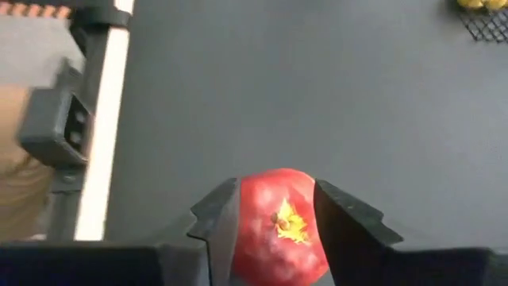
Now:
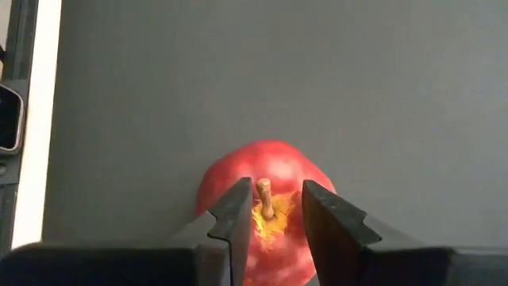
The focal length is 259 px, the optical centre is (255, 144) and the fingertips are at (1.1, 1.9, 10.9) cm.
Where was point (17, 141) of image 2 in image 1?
[87, 154]
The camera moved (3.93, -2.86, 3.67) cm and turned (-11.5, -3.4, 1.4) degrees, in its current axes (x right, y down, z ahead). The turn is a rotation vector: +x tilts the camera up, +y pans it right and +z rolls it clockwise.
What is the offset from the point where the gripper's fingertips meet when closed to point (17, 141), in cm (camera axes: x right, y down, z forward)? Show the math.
In image 1: (87, 154)
Lens distortion: small
With the camera's turn undone = (87, 154) rotated by (11.5, 3.4, -1.4) degrees = (106, 106)
Disparity in x = 106 − 17 = 89 px
Pixels from centre = 106 − 255 = -149 px
Depth = (focal length × move right − pixels from centre × move ahead) ÷ disparity = (259 × 3.93 − (-149) × 3.67) ÷ 89 = (1017.87 − (-546.83)) ÷ 89 = 1564.7 ÷ 89 = 17.6 cm
Right of the camera ≈ -16.5 cm
Down from the camera ≈ -0.2 cm
From the fingertips = (right, down, depth) − fingertips = (-16.5, -0.2, 17.6) − (1.1, 1.9, 10.9) = (-17.6, -2.1, 6.7) cm
Between the fingers? no
